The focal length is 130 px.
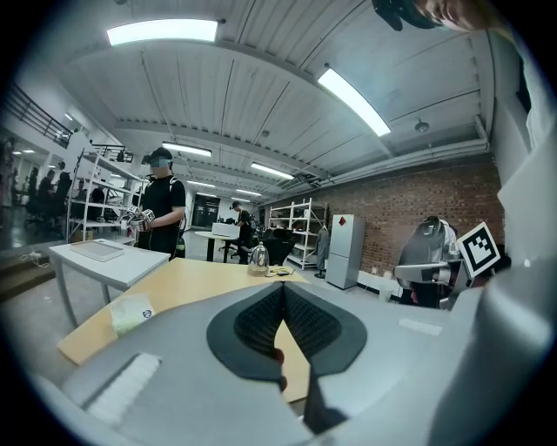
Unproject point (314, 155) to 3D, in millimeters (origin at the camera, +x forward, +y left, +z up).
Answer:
(2864, -803, 1489)

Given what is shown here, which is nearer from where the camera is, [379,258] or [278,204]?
[379,258]

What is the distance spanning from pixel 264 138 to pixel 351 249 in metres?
2.829

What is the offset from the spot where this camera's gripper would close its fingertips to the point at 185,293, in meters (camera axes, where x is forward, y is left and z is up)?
(0.361, 0.438, -0.290)

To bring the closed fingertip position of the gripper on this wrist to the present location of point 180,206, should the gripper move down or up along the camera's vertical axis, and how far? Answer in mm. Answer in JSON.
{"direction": "up", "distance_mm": 166}

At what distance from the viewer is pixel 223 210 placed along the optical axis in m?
5.171

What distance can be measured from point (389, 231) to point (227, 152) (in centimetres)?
413.3

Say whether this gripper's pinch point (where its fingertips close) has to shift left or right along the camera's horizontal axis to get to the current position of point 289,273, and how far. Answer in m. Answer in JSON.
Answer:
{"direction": "right", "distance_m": 0.061}

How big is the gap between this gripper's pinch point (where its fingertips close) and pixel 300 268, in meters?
3.600

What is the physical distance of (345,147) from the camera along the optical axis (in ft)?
7.728

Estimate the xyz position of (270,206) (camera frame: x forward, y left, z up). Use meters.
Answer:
(5.693, 0.449, 0.553)

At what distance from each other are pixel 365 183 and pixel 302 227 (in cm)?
222.4

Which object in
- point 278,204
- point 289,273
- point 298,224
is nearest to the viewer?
point 289,273

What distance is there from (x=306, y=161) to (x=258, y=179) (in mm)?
2055

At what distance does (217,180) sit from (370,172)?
5255mm

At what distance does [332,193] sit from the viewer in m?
3.559

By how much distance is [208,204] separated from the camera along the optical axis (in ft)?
16.449

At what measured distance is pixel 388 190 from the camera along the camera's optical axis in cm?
222.1

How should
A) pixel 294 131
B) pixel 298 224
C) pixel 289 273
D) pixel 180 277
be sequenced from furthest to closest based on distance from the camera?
pixel 298 224
pixel 294 131
pixel 289 273
pixel 180 277

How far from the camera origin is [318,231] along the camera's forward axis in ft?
12.310

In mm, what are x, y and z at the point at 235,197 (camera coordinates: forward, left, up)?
(5381, 1921, 910)

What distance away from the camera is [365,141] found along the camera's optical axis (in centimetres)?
201.5

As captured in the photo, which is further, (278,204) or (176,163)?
(278,204)

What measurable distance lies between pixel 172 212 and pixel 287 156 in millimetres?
2806

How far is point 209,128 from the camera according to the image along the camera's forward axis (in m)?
2.125

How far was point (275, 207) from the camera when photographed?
5.726 m

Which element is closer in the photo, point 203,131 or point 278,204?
point 203,131
